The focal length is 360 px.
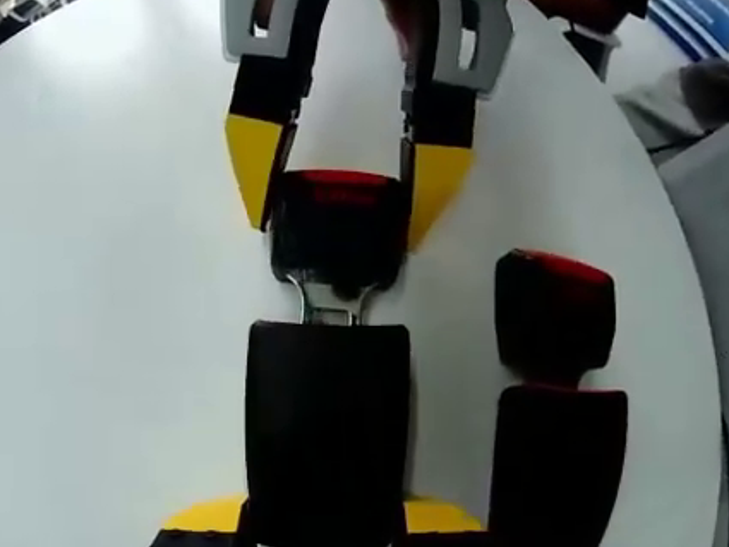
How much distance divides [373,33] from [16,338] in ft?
0.991

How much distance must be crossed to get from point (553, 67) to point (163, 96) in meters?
0.300

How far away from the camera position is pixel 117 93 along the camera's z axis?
192 millimetres

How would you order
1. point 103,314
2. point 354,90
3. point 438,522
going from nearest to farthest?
point 438,522, point 103,314, point 354,90

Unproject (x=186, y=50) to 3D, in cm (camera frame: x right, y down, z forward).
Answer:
(-12.5, -17.5, 21.3)

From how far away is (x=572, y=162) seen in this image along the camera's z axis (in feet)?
0.638

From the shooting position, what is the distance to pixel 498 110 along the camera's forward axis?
0.668 ft

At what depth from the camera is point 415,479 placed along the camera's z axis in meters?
0.119

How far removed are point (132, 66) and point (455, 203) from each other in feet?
0.842

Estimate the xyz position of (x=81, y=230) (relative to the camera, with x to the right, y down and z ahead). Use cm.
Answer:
(-14.5, -2.8, 14.7)

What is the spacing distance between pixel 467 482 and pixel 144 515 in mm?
130

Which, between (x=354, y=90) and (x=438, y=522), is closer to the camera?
(x=438, y=522)

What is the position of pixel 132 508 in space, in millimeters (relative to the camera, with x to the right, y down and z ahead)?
(-91, 93, 100)

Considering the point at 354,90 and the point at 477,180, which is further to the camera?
the point at 354,90

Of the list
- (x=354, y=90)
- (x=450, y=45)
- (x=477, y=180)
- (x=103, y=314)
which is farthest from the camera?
(x=354, y=90)

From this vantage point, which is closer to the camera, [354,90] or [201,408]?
[201,408]

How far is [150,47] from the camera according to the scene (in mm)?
218

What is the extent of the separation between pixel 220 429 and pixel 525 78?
0.295 metres

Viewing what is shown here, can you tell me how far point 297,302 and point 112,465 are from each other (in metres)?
0.106

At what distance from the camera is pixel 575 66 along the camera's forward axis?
25.7 centimetres

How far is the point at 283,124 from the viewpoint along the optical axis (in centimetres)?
11.7

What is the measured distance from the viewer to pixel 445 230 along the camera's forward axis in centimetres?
16.2

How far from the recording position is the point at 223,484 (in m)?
0.110
